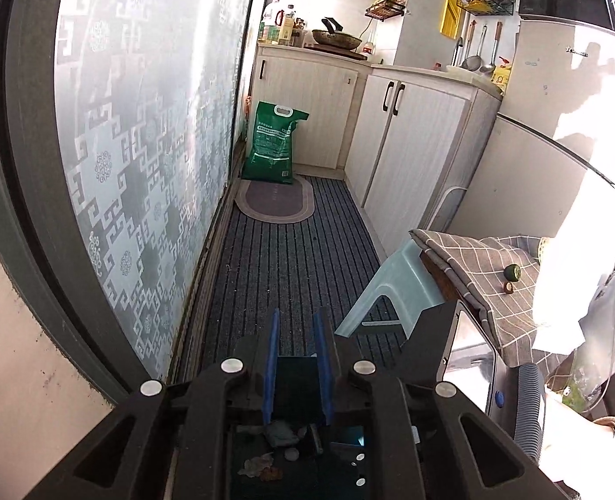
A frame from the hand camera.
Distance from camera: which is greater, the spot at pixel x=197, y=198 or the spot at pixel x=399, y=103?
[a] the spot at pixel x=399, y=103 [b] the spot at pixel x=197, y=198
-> a
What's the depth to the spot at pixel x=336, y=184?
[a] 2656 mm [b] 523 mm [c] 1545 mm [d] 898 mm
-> c
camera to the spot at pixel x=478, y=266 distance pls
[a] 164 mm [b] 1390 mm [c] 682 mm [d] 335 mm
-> d
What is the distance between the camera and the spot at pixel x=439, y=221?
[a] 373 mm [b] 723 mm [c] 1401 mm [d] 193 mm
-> b
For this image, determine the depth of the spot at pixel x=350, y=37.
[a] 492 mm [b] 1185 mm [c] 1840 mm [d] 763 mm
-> b
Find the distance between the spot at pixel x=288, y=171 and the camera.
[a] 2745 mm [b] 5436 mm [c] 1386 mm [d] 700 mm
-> c
